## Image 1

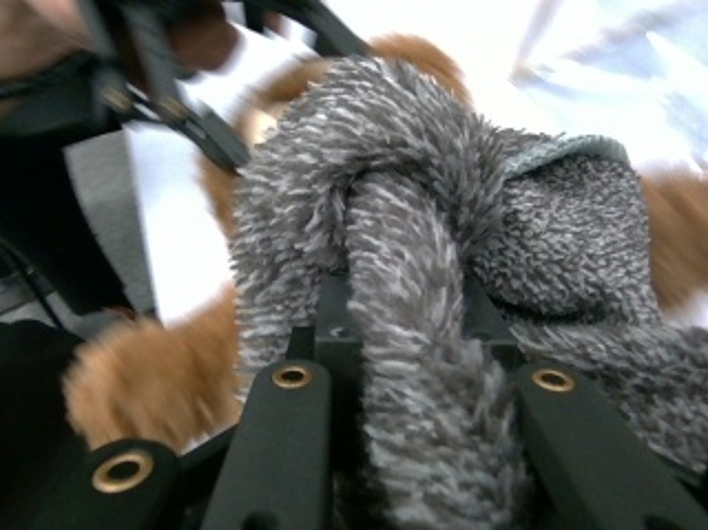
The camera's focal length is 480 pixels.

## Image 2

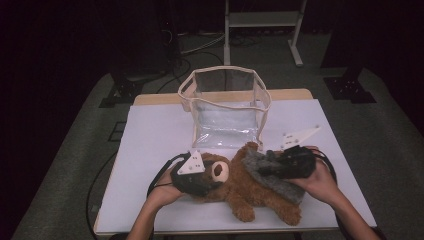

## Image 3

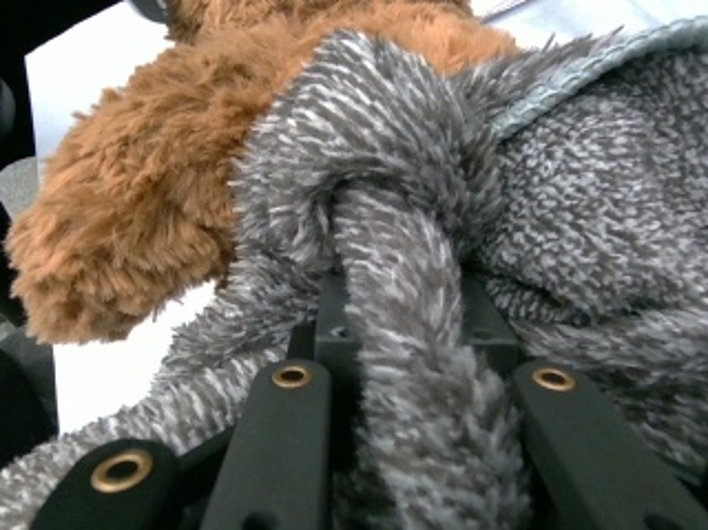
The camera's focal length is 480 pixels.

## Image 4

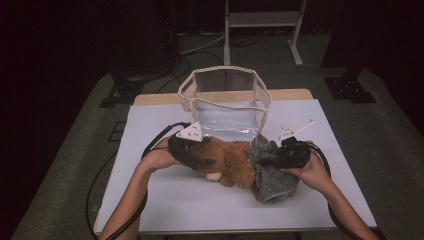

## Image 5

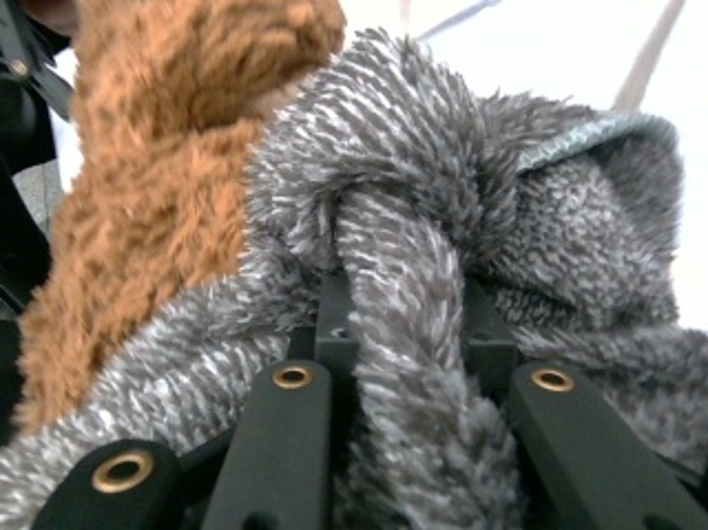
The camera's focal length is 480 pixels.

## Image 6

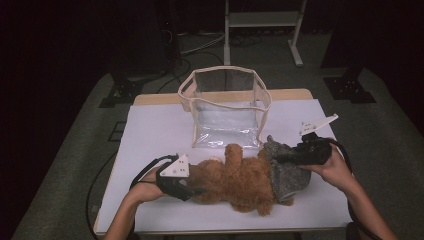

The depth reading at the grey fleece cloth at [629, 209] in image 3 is 3.5 inches.
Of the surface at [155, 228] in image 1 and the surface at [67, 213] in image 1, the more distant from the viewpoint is the surface at [67, 213] in image 1.
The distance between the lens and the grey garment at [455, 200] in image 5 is 3.3 inches.
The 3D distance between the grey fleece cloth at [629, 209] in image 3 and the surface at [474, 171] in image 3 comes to 1.2 inches.
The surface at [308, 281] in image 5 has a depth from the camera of 3.8 inches.
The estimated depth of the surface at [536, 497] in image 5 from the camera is 2.5 inches.
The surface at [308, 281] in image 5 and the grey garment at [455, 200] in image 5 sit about 1.3 inches from each other.
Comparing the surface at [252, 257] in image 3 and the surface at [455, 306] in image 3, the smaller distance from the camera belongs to the surface at [455, 306] in image 3.
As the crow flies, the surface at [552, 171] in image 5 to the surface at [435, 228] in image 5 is 1.2 inches.
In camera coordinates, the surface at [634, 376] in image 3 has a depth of 3.2 inches.
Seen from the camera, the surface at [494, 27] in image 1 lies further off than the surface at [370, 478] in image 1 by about 12.2 inches.
